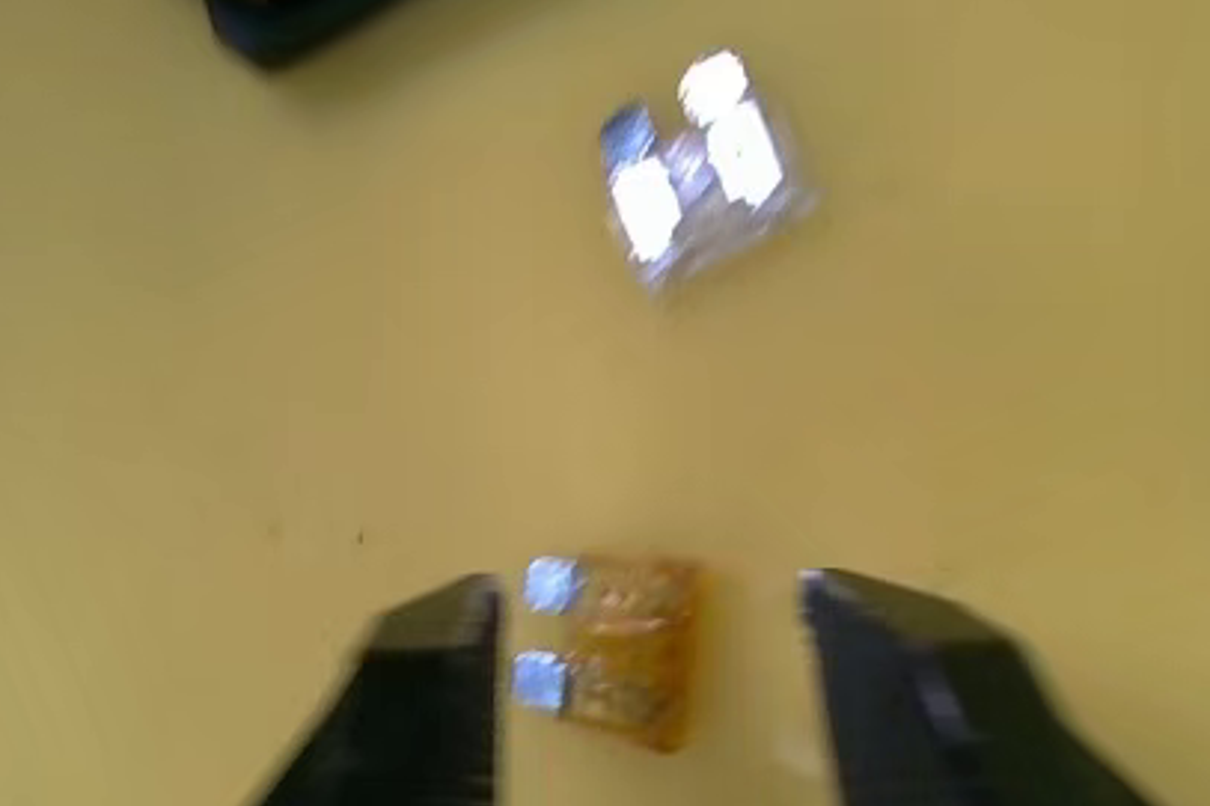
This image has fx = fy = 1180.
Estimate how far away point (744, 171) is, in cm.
11.3
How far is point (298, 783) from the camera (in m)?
0.074
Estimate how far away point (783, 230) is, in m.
0.112
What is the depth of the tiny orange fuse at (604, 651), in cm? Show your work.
Real size ~ 1.6 cm
Edges: (595, 725), (616, 557)
Size in pixels = sqrt((616 - 595)**2 + (725 - 557)**2) = 169 px
Depth = focal length * real size / size in pixels = 1180 * 1.6 / 169 = 11.2 cm
